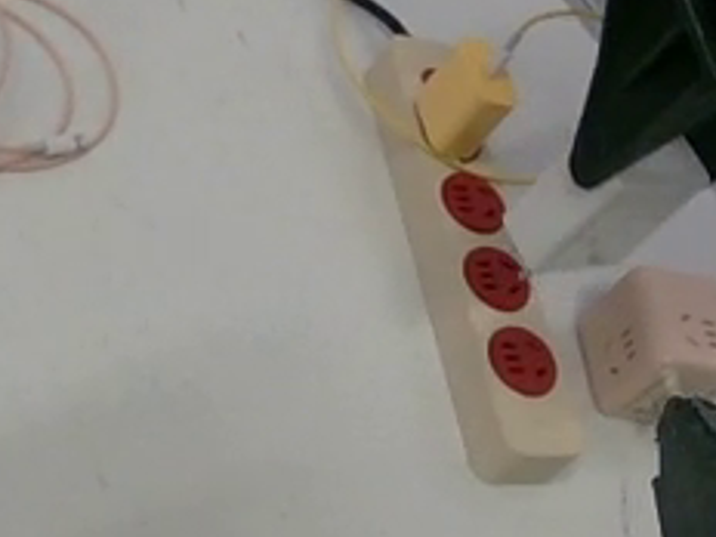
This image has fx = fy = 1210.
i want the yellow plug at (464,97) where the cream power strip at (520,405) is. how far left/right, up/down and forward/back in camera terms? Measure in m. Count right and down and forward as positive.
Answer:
0.021, 0.146, -0.044
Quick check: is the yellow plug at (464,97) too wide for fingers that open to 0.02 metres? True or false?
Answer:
True.
